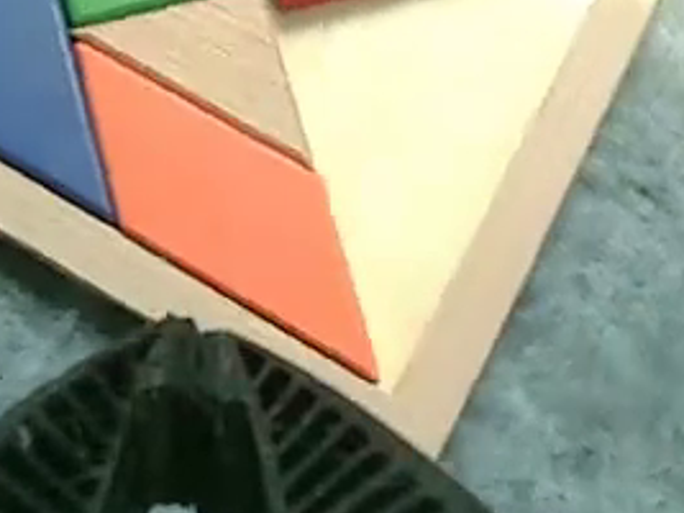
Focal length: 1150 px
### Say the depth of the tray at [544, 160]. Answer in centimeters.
19.9 cm

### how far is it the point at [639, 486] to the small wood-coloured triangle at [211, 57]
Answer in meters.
0.100 m

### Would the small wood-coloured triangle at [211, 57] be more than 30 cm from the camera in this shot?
no

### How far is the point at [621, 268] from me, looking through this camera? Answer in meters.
0.205 m

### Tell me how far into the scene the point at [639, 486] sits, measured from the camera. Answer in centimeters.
19.7 cm

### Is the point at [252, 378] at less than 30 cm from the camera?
yes

